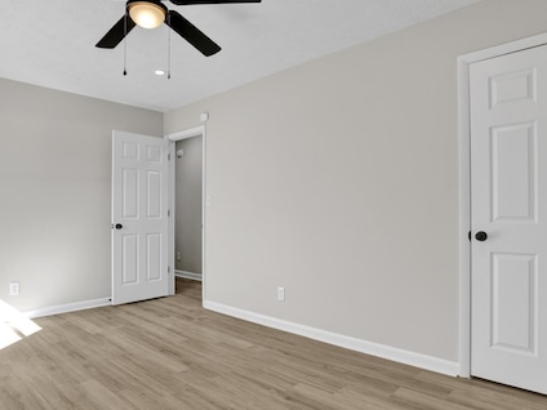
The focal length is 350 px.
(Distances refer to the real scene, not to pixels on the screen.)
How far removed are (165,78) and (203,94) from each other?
2.01 feet

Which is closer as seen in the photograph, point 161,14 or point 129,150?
point 161,14

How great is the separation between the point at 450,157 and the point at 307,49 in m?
1.52

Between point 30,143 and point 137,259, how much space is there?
178 cm

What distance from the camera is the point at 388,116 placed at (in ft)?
9.31

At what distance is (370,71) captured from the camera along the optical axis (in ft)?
9.71

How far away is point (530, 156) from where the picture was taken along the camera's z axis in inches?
90.1

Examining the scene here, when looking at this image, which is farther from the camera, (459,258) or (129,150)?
(129,150)

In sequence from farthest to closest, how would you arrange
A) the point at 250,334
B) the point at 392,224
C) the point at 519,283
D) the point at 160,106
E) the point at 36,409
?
the point at 160,106
the point at 250,334
the point at 392,224
the point at 519,283
the point at 36,409

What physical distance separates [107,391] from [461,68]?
3.18 m

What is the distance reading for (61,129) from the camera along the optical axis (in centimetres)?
412

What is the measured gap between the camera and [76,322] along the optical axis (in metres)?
3.61

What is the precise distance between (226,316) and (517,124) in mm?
3178

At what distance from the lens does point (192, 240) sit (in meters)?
6.41

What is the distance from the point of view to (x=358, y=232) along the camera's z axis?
2971 millimetres

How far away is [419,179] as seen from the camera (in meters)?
2.67

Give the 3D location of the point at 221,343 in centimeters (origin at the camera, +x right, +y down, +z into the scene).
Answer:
(-46, 122, 305)

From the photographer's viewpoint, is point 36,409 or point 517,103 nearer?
point 36,409

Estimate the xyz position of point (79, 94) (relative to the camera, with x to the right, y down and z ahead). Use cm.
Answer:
(-233, -131, 425)

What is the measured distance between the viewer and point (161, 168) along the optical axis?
4.83m

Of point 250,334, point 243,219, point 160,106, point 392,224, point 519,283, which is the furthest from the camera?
point 160,106

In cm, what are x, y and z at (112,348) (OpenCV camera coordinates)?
(-135, 121, 288)

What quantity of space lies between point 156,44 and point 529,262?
318cm
